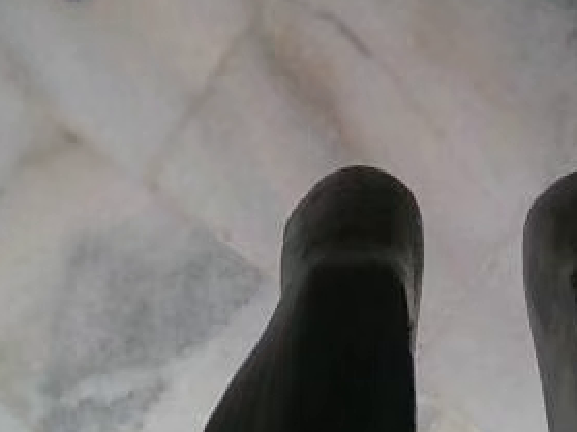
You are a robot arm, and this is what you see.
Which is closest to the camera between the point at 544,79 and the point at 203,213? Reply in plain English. The point at 544,79 is closer.
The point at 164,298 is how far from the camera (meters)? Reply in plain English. Somewhere near 0.680 metres.
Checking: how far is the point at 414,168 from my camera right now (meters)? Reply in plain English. 0.605 metres.
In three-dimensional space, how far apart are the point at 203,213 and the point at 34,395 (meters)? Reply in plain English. Roughly 0.212 metres.
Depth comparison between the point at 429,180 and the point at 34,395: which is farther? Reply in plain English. That's the point at 34,395.
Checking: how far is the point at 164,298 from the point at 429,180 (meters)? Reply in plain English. Roughly 0.229 metres in a straight line.
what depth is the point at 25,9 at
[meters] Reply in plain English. Roughly 0.701 metres from the viewpoint.
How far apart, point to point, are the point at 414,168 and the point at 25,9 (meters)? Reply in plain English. Around 0.340 metres, point to point.
